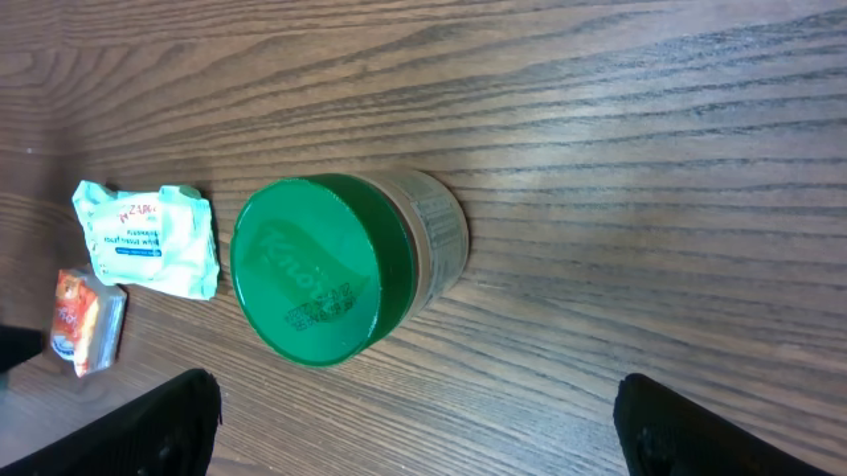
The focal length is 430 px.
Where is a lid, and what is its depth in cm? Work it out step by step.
Pixel: (324, 279)
Endpoints: (280, 181), (364, 348)
Size in the image = √((364 - 280)² + (348 - 181)²) = 187 px
Physical size ≈ 6.0 cm
Depth = focal length · physical size / size in the image = 430 · 6.0 / 187 = 13.8 cm
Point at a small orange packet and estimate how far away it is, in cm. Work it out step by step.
Pixel: (89, 302)
Endpoints: (54, 318), (121, 327)
Size in the image = √((121 - 54)² + (327 - 318)²) = 68 px
Physical size ≈ 5.0 cm
Depth = focal length · physical size / size in the image = 430 · 5.0 / 68 = 31.6 cm
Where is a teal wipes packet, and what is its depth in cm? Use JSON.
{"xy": [146, 226], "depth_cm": 27.2}
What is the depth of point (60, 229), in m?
0.371
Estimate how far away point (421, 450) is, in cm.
23.5
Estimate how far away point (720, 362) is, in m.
0.166
